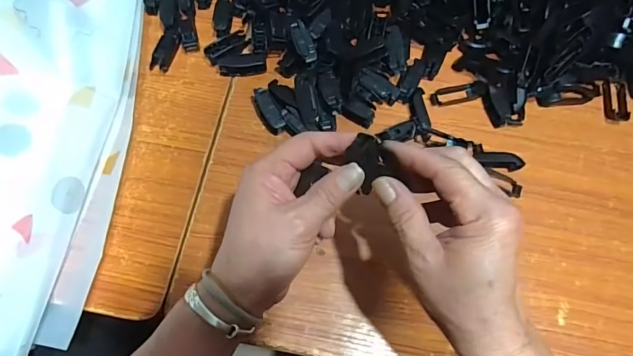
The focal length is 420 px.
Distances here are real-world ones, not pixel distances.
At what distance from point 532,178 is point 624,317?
0.14m

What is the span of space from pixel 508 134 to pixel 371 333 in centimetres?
24.1

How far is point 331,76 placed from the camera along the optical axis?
1.324ft

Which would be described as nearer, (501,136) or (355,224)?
(355,224)

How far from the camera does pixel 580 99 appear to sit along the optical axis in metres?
0.44

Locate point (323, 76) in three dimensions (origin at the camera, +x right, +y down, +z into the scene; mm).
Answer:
(6, -99, 406)

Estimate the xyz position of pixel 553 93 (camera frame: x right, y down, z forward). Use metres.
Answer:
(0.242, -0.087, 0.429)

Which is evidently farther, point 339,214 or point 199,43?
point 199,43

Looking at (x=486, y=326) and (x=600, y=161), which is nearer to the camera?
(x=486, y=326)

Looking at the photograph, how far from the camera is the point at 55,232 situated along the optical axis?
1.131 feet

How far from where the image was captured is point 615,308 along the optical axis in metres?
0.36

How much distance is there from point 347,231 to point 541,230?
0.18m

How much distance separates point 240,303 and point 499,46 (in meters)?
0.37

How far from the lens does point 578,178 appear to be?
40.9 cm

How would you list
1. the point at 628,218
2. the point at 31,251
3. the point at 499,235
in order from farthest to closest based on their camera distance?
the point at 628,218
the point at 31,251
the point at 499,235

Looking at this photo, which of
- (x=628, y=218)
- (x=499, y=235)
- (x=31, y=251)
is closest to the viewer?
(x=499, y=235)

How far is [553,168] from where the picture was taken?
1.355 ft

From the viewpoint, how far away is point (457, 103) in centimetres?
43.4

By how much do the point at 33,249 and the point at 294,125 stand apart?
0.25m

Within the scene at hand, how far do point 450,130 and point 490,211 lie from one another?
202 millimetres

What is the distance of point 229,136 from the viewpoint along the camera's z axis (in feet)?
1.34

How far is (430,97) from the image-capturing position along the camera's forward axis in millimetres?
432

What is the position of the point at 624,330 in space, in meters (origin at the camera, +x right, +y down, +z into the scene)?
(0.262, 0.130, 0.359)
